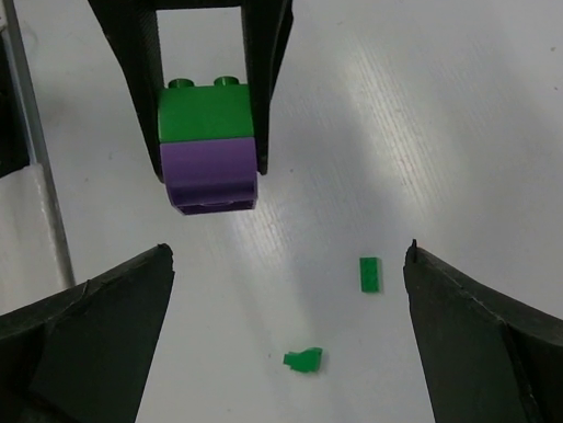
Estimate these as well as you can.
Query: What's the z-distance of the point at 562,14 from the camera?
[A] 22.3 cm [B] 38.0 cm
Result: [B]
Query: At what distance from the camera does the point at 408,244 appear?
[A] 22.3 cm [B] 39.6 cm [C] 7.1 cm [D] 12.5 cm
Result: [B]
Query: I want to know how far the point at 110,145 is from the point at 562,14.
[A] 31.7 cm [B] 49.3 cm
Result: [B]
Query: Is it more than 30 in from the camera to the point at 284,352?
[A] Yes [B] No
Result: [B]
